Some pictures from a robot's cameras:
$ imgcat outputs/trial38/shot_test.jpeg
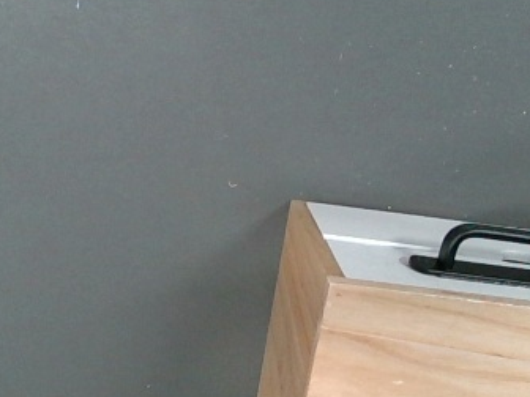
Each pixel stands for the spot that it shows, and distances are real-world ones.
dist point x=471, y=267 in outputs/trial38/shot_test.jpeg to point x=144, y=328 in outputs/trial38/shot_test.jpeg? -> ~12.6 inches
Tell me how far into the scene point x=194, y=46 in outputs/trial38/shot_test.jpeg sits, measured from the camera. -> ~21.1 inches
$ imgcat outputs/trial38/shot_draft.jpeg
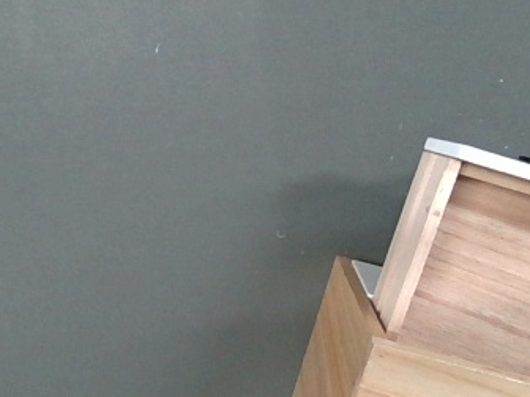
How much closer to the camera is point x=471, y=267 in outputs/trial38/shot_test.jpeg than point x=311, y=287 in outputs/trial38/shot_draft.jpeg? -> 6.5 inches
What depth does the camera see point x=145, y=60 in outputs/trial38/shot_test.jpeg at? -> ~21.1 inches
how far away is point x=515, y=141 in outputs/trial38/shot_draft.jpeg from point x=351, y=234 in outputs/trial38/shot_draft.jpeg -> ~6.6 inches
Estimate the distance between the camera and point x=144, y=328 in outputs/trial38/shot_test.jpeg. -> ~23.4 inches
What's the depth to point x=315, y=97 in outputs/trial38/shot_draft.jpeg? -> ~22.2 inches
